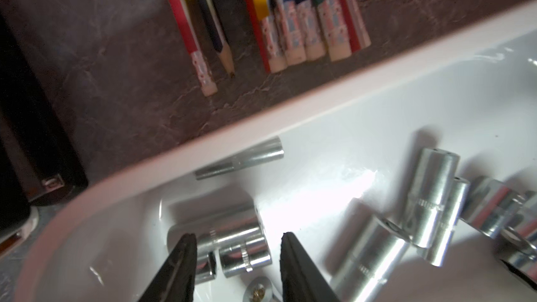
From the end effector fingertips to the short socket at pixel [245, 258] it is two centimetres.
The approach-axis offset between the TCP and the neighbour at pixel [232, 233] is one centimetre.
